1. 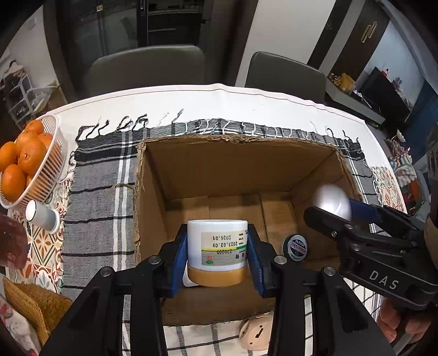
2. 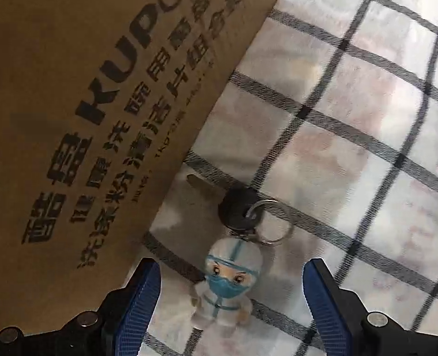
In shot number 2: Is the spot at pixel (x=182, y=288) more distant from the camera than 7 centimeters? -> Yes.
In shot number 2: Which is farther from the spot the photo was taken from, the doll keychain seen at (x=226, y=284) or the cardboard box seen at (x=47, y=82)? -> The doll keychain.
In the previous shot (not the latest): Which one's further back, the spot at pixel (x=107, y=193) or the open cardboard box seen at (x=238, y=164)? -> The spot at pixel (x=107, y=193).
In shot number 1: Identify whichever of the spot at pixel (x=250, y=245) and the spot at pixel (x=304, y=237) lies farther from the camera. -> The spot at pixel (x=304, y=237).
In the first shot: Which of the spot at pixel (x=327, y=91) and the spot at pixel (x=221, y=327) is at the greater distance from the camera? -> The spot at pixel (x=327, y=91).
